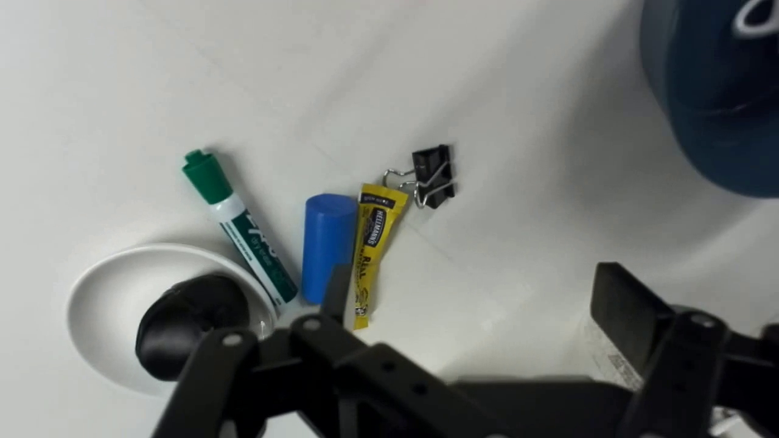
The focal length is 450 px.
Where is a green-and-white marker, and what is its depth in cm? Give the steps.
Pixel: (244, 234)
Edge pixels: (191, 151), (288, 302)
Size in pixels = sqrt((288 - 191)^2 + (302 - 151)^2) = 179 px
True size: about 10.2 cm
Depth = focal length * true size / size in pixels = 450 * 10.2 / 179 = 25.6 cm
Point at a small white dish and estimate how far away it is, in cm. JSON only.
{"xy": [106, 304], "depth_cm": 26.1}
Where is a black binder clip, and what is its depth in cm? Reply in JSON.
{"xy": [433, 176], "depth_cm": 25.2}
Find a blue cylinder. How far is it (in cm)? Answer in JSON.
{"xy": [329, 243], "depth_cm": 24.2}
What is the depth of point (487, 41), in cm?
23.4
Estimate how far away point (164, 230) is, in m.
0.257
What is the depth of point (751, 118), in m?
0.260
